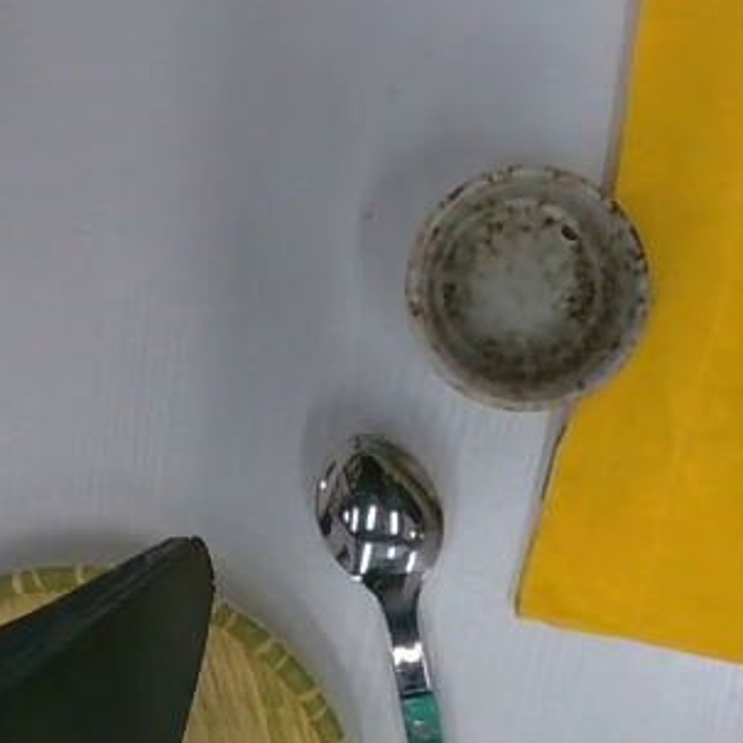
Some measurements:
So how far away from us is the small cup at (x=528, y=285) in this picture in mm? 315
At which pixel can you see a spoon, and how far away, in mm? (x=398, y=658), 336 millimeters
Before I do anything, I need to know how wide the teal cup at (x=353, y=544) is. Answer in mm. Not in frame
